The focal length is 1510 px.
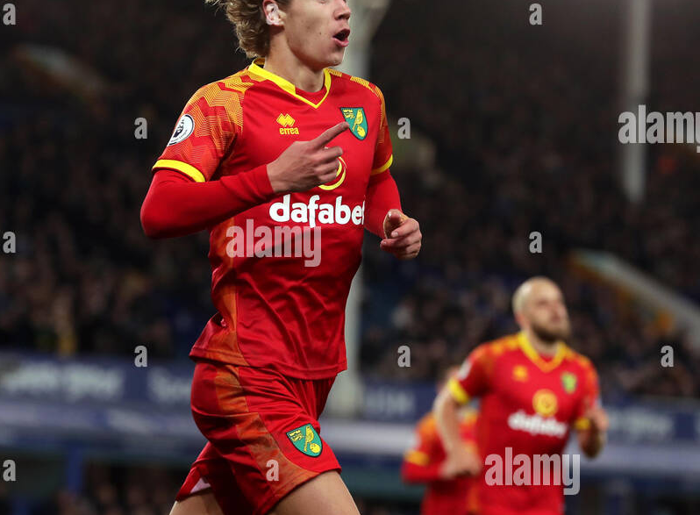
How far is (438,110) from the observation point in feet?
94.5

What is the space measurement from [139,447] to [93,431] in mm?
603

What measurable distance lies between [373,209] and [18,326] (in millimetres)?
12758

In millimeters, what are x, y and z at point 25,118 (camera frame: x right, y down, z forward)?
(-5571, -2401, 25704)

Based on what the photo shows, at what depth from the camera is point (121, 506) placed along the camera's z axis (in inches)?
659

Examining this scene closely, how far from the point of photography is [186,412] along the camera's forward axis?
17.7m

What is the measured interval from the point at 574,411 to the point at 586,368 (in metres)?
0.26

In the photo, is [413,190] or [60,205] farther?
[413,190]

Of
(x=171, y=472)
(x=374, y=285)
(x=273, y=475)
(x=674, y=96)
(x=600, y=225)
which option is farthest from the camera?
(x=674, y=96)

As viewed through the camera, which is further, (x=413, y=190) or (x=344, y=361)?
(x=413, y=190)

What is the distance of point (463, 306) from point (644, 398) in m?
2.74

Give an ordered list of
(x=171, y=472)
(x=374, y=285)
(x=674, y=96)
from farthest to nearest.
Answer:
(x=674, y=96)
(x=374, y=285)
(x=171, y=472)

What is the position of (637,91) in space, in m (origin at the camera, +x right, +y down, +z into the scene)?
(5.07, -2.93, 26.97)

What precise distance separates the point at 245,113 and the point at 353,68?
11877 millimetres

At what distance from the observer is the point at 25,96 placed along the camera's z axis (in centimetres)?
2655

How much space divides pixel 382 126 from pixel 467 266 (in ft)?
57.2

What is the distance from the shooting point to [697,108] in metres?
32.3

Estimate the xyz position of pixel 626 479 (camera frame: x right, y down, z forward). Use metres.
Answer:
(3.56, 2.86, 19.55)

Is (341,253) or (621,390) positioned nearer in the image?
(341,253)

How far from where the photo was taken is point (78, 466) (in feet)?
56.7

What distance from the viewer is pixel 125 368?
57.8ft

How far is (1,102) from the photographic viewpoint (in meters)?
26.1

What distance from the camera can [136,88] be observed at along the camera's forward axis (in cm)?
2572
